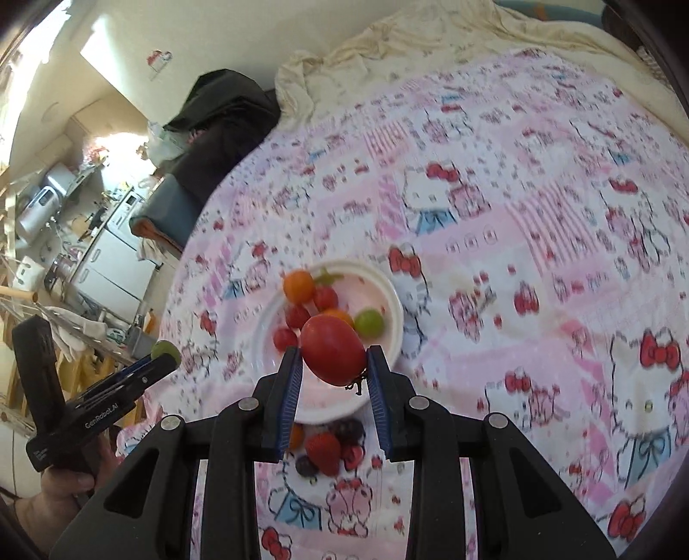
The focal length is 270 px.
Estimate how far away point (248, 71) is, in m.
1.031
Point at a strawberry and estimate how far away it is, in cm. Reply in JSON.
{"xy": [323, 448], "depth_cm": 21.3}
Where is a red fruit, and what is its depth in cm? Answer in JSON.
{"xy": [333, 354], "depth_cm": 12.0}
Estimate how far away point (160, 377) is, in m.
0.193
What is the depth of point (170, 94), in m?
1.073
